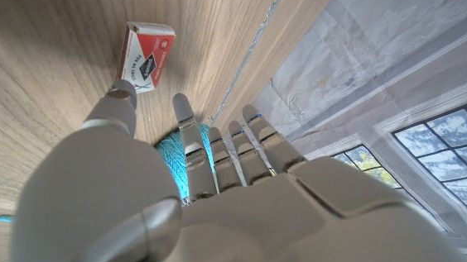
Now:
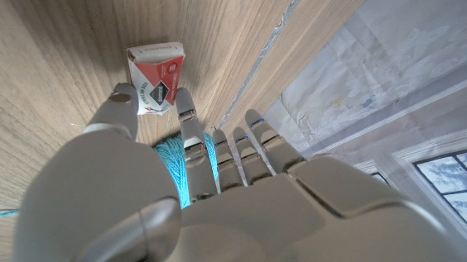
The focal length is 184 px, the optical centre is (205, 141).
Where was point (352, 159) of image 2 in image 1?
[339, 135]
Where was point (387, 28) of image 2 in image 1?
[363, 10]
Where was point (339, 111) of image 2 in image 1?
[325, 90]
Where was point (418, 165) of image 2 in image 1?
[396, 134]
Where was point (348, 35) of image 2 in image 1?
[329, 18]
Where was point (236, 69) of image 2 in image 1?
[228, 64]
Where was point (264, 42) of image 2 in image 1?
[252, 37]
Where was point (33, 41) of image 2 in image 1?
[72, 72]
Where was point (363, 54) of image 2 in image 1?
[343, 36]
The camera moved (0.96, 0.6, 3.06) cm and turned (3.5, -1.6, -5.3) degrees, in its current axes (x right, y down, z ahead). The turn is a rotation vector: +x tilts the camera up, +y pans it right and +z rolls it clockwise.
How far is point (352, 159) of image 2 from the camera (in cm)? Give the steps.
Match in image 1: (339, 135)
Lens distortion: small
Without the rotation = (339, 135) rotated by (-3.5, 1.6, 5.3) degrees = (347, 159)
Disparity in x = 347 - 352 = -5 px, too small to triangulate
Estimated depth ≈ 47.5 cm
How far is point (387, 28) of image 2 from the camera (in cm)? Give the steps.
Match in image 1: (363, 10)
Lens distortion: small, but non-square pixels can throw off triangulation
Estimated depth ≈ 34.2 cm
